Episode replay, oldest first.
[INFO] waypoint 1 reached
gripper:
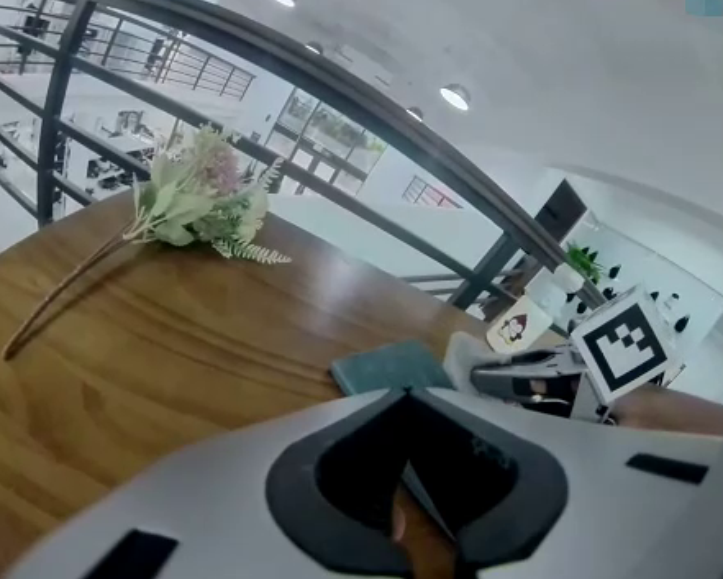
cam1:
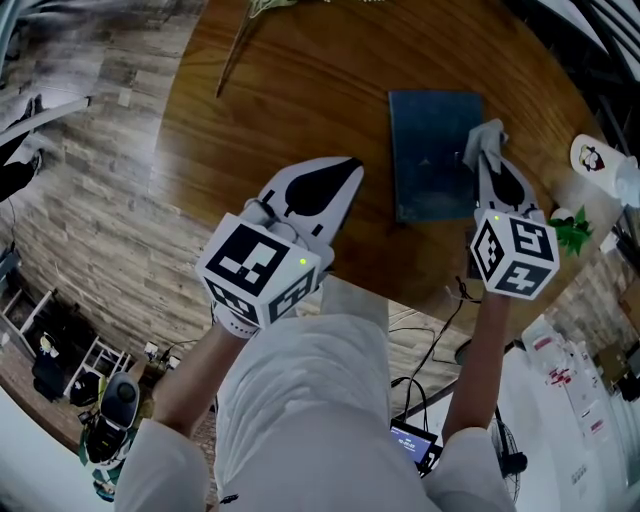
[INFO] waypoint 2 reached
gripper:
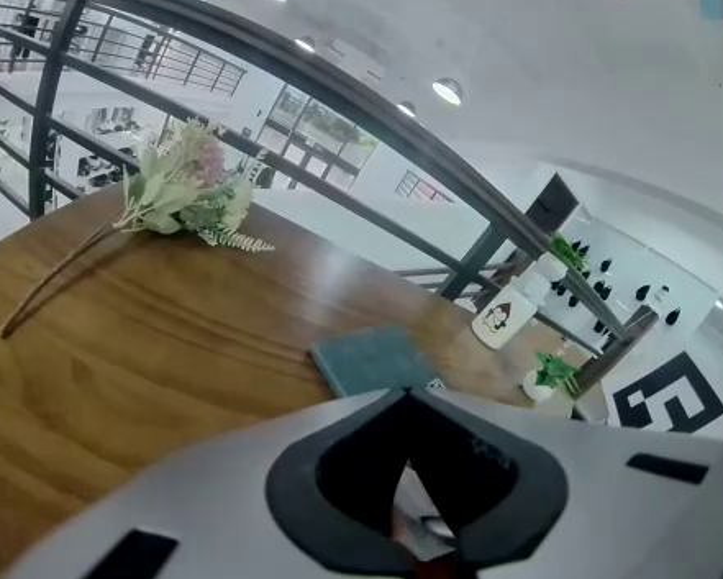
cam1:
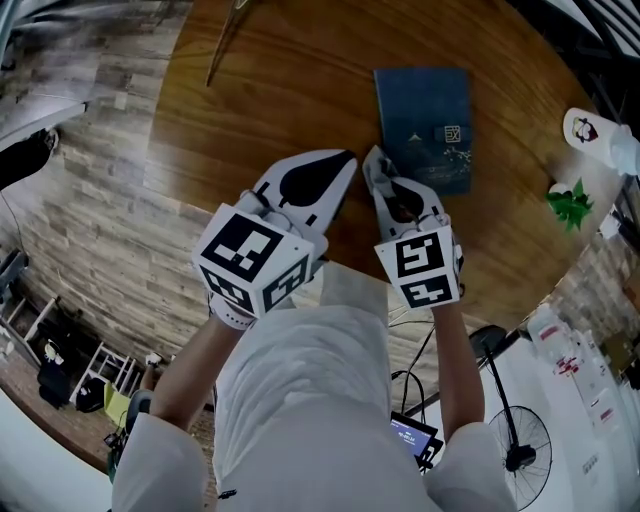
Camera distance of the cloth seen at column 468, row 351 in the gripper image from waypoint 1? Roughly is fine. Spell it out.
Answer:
Twenty-six centimetres
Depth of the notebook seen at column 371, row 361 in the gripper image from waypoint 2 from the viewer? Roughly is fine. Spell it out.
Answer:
Twenty-five centimetres
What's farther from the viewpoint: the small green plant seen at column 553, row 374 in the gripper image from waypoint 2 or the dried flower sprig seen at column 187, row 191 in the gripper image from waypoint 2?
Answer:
The small green plant
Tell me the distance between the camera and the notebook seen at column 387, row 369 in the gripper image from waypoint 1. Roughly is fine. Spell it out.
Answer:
Twenty-five centimetres
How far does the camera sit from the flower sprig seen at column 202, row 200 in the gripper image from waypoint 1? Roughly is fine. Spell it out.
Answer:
Twenty-one centimetres
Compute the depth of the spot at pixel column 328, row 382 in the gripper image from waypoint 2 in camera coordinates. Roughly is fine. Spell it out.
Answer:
Twenty-two centimetres
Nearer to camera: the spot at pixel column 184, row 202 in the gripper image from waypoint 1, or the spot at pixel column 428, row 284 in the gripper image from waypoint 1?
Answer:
The spot at pixel column 184, row 202 in the gripper image from waypoint 1
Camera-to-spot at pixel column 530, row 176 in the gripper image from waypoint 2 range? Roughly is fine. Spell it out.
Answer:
Two hundred seventy-three centimetres
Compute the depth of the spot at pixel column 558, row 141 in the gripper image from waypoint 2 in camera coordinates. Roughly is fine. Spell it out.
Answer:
Two hundred seven centimetres
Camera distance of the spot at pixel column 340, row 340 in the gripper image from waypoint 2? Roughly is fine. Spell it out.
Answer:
Twenty-six centimetres
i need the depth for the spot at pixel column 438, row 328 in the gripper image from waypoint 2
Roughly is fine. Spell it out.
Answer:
Forty-two centimetres
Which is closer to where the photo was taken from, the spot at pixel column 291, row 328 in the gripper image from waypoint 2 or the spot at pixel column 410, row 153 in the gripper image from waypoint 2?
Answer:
The spot at pixel column 291, row 328 in the gripper image from waypoint 2
